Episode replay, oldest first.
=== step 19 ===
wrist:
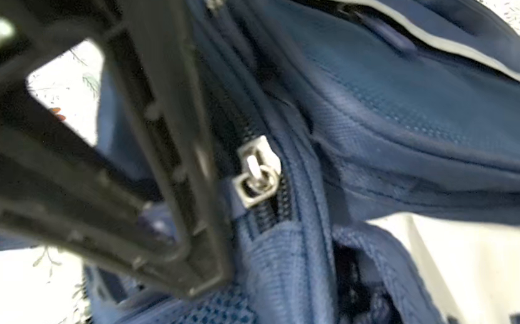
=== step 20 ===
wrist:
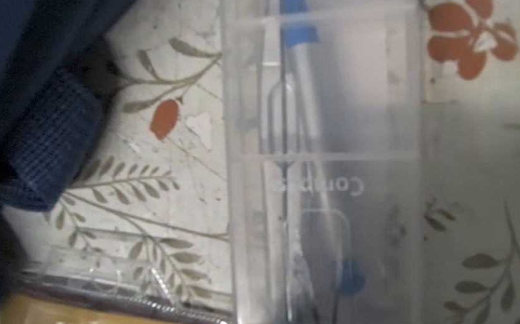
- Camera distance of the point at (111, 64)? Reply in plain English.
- The camera is 127 mm from the point at (111, 64).
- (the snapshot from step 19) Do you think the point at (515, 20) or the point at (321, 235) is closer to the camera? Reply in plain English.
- The nearer one is the point at (321, 235).
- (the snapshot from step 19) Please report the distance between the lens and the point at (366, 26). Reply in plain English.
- It's about 162 mm away.
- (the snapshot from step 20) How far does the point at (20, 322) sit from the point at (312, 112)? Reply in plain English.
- The distance is about 103 mm.
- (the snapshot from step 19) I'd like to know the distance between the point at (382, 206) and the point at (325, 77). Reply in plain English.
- Roughly 38 mm.
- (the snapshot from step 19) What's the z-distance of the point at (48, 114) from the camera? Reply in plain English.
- I'd say 90 mm.
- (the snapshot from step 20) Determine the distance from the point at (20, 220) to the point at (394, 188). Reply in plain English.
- Looks like 114 mm.
